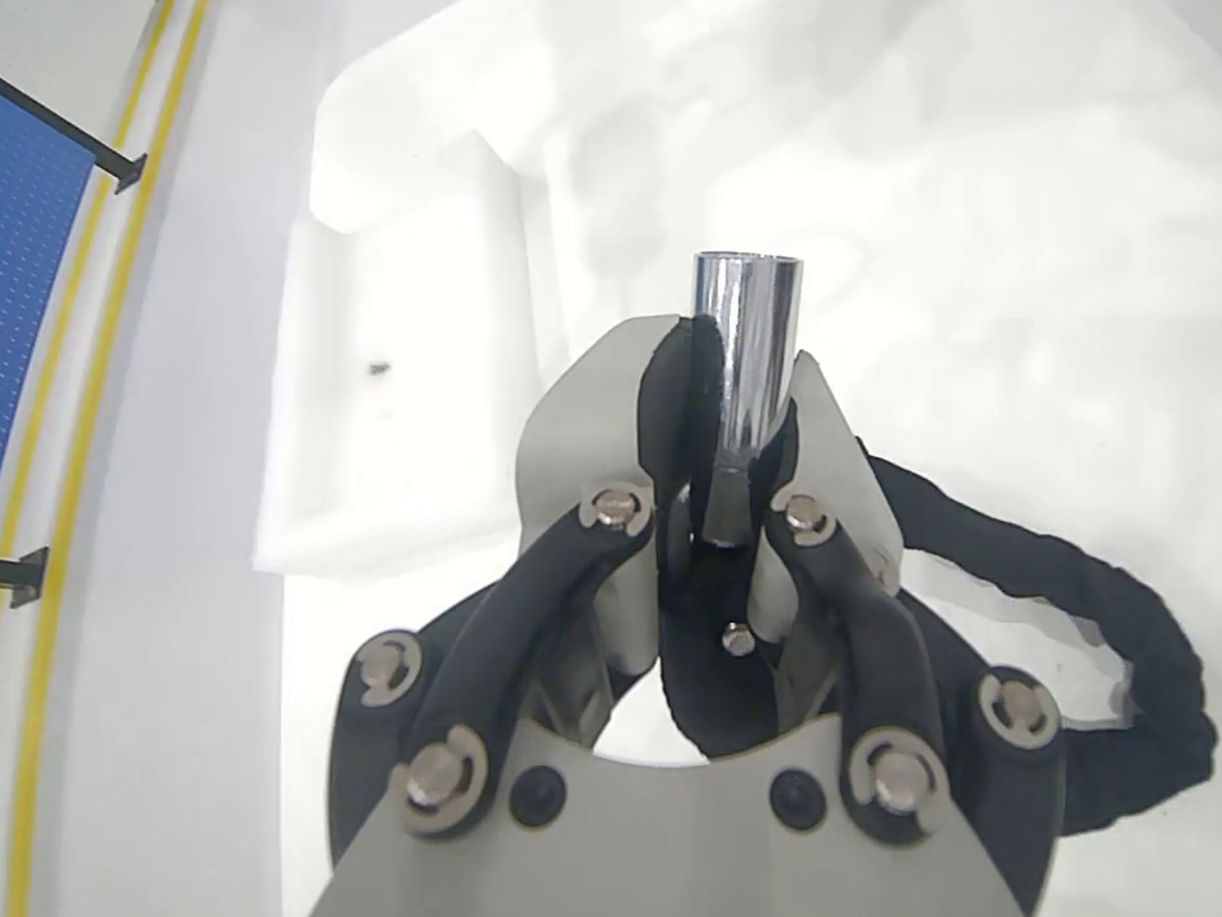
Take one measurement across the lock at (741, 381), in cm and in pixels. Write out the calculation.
True size ≈ 4.9 cm
Edge pixels: (730, 546), (750, 254)
Apparent size = √((750 - 730)² + (546 - 254)²) = 293 px
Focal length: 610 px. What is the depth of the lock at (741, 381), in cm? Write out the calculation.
Depth = focal length × true size / apparent size = 610 × 4.9 / 293 = 10.2 cm
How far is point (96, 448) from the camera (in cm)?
162.1
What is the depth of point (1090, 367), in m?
0.26
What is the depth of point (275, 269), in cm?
160.8
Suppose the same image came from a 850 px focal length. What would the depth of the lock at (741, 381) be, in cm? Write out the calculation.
Depth = focal length × true size / apparent size = 850 × 4.9 / 293 = 14.2 cm
